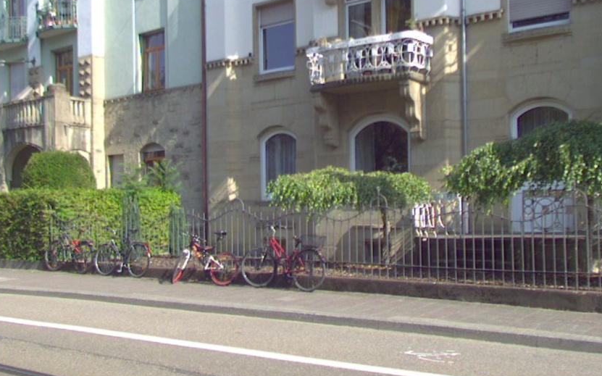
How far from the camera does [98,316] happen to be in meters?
10.7

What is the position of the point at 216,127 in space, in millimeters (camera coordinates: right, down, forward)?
(-2575, -1762, 21744)

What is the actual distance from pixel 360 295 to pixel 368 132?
327 inches

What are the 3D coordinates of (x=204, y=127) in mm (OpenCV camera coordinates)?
(-3002, -1796, 22196)

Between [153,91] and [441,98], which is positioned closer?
[441,98]

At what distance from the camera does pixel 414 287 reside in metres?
11.4

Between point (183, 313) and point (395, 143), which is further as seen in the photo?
point (395, 143)

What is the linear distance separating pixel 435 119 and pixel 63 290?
9.39m

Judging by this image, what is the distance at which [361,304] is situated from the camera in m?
11.1

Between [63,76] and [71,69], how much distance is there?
134cm

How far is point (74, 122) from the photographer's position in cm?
2423

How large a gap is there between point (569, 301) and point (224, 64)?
13.9 meters

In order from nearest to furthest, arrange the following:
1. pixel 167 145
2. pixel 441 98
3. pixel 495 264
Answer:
pixel 495 264 → pixel 441 98 → pixel 167 145

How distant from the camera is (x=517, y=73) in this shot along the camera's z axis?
16.9 m

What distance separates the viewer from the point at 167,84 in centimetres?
2324

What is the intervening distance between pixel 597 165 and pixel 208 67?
13.6 m

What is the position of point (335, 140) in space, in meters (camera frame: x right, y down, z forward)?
(0.87, -1.19, 19.01)

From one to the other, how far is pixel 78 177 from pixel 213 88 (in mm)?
4901

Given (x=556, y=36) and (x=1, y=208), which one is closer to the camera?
(x=556, y=36)

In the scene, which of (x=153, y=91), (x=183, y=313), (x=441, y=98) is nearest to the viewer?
(x=183, y=313)

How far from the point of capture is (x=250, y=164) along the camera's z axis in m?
21.3

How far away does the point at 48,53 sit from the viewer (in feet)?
86.8

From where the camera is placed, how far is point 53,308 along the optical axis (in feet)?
38.5
